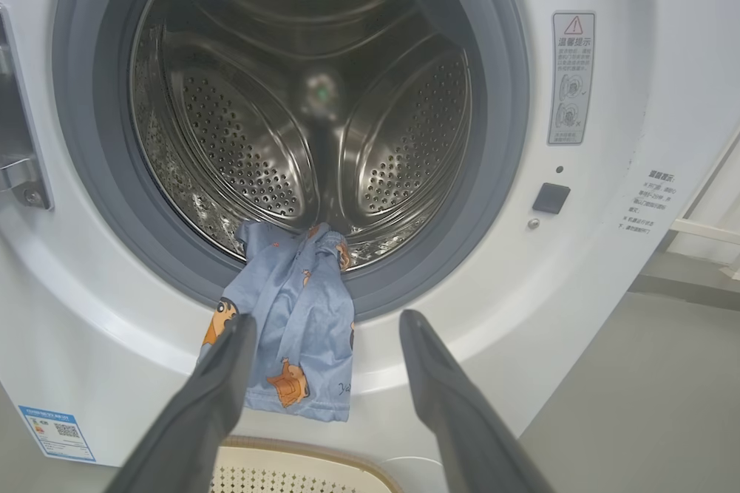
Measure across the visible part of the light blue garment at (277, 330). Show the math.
Actual size ≈ 17.8 cm
Endpoints: (273, 411), (282, 229)
Size in pixels = √((282 − 273)² + (411 − 229)²) = 182 px
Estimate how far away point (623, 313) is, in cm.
98.2
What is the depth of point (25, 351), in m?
0.334
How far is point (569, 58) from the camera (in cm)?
22.4
